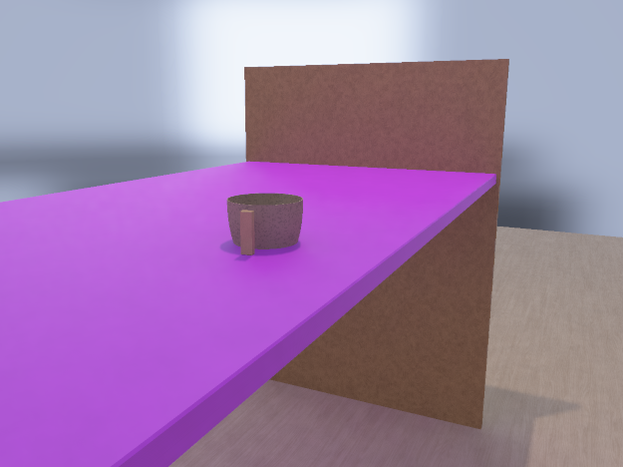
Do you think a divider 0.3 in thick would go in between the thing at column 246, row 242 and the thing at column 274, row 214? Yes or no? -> yes
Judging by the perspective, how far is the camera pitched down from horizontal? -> 13°
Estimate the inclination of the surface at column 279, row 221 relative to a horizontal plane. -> 86°
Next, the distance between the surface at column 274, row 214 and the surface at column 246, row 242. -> 2.2 in
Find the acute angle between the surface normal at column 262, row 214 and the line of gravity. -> 88°
